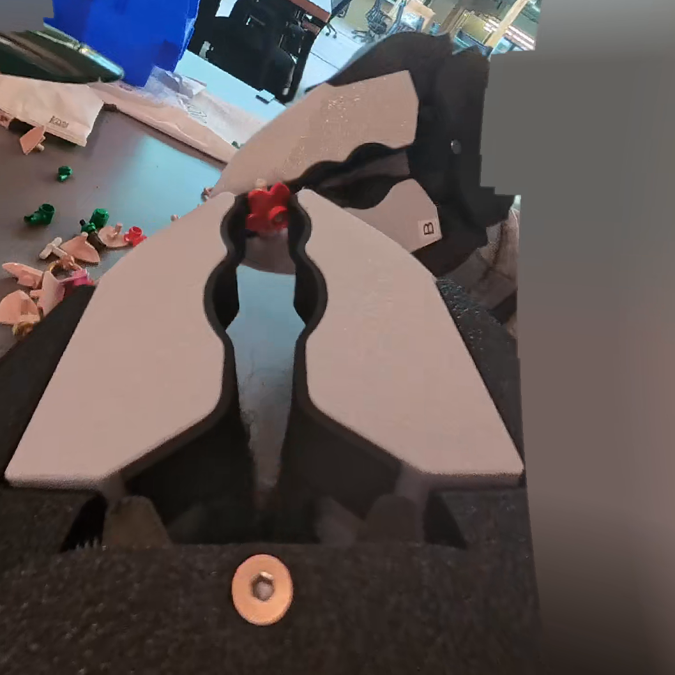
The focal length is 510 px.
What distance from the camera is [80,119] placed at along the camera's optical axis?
302mm

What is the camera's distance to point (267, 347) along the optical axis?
0.903 feet

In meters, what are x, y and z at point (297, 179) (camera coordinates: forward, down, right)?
(0.148, -0.048, -0.012)

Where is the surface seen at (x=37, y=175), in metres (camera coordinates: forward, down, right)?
(0.255, -0.090, -0.168)

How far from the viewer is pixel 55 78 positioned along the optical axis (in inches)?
5.21

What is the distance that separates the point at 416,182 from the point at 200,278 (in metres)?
0.119

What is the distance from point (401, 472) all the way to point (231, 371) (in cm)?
2.8

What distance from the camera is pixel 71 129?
28.9 centimetres

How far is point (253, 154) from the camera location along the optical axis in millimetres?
144

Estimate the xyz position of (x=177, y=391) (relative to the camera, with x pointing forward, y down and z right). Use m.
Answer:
(0.075, 0.007, -0.024)

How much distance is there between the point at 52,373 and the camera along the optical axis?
7.5 centimetres

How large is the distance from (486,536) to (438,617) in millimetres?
13

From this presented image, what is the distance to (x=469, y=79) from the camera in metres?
0.200

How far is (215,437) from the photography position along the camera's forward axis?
0.073m

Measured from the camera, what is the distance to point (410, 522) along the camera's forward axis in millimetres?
65

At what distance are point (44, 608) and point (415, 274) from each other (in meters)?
0.074
